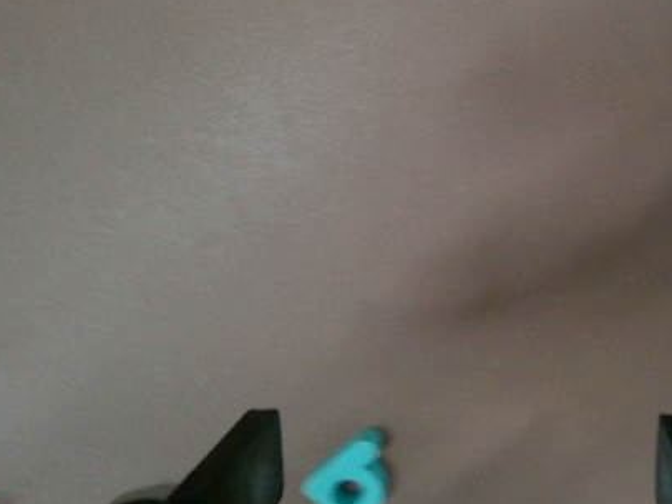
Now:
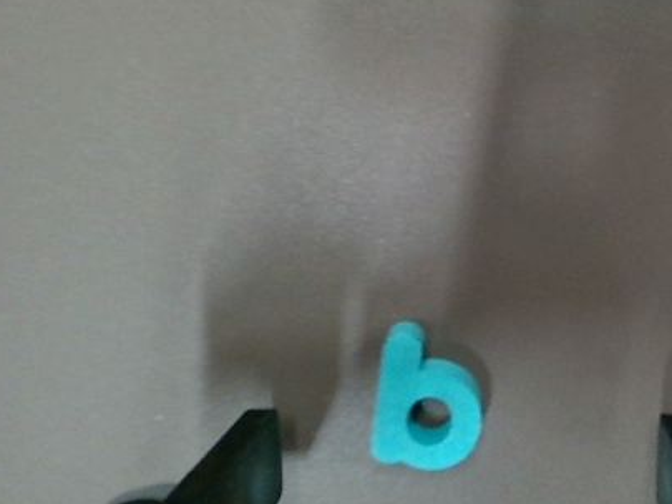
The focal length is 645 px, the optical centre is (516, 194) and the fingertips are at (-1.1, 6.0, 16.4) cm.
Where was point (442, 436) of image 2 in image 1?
[355, 502]
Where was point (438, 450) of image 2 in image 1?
out of view
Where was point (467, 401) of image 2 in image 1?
[376, 485]
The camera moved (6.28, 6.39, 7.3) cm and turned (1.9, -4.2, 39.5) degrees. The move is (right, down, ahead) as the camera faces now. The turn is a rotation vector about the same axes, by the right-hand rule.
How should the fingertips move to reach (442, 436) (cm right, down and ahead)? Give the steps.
Match in image 1: (355, 502)
Lens distortion: small
Without the rotation = (355, 502) rotated by (-1.9, 4.2, -39.5) degrees = (640, 543)
Disparity in x = 640 - 442 = 198 px
Pixels from centre = 640 - 516 = 124 px
Depth = (focal length * move right - pixels from centre * move ahead) / disparity = (645 * 6.28 - 124 * 7.3) / 198 = (4050.6 - 905.2) / 198 = 3145.4 / 198 = 15.9 cm
Right of the camera = (x - centre x) * depth / focal length = (442 - 516) * 15.9 / 645 = -1.8 cm
Down from the camera = (y - centre y) * depth / focal length = (436 - 194) * 15.9 / 645 = 6.0 cm
From the fingertips = (right, down, depth) - fingertips = (-1.8, 6.0, 15.9) - (-1.1, 6.0, 16.4) = (-0.7, 0.0, -0.5) cm
If I closed now, would that point be between the fingertips? yes
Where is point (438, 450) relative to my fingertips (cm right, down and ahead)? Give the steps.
Match in image 1: out of view, so can't triangulate
Estimated depth ~ 14.9 cm
Right of the camera = (x - centre x) * depth / focal length = (438 - 516) * 14.9 / 645 = -1.8 cm
Down from the camera = (y - centre y) * depth / focal length = (450 - 194) * 14.9 / 645 = 5.9 cm
From the fingertips = (right, down, depth) - fingertips = (-1.8, 5.9, 14.9) - (-1.1, 6.0, 16.4) = (-0.7, -0.1, -1.5) cm
If I closed now, would that point be between the fingertips? yes
